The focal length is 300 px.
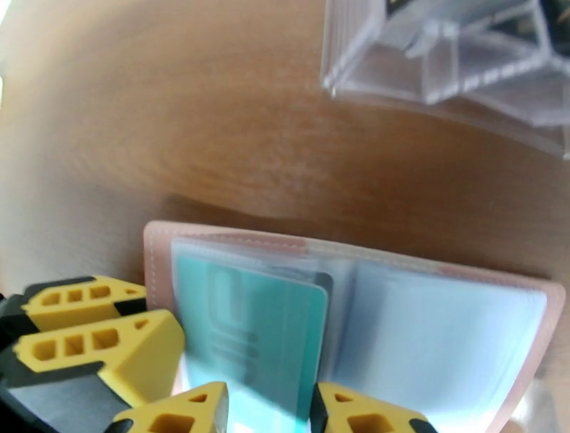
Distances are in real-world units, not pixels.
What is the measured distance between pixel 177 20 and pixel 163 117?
4.8 centimetres

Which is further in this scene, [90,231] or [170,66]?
[90,231]

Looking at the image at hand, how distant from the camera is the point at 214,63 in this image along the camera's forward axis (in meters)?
0.098

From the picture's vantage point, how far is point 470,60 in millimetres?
70

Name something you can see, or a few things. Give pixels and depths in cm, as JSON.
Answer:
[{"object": "teal card", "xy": [250, 321], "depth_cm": 9.2}]

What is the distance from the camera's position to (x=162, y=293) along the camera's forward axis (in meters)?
0.103

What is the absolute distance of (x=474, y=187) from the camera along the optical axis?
3.13 inches

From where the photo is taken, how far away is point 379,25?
0.255ft

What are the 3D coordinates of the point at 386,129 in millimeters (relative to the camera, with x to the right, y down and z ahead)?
(33, -33, 85)

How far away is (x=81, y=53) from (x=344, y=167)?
0.166 m

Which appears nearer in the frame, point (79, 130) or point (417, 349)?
point (417, 349)

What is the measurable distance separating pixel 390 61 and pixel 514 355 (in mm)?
114

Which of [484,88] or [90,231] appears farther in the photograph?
[90,231]

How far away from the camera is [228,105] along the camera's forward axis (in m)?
0.099

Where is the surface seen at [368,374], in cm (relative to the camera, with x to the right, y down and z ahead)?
(3.0, 4.8, 9.2)

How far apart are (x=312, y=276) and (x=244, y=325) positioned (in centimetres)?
2.7

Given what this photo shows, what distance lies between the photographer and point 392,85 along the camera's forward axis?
0.268ft

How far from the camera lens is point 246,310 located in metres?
0.092
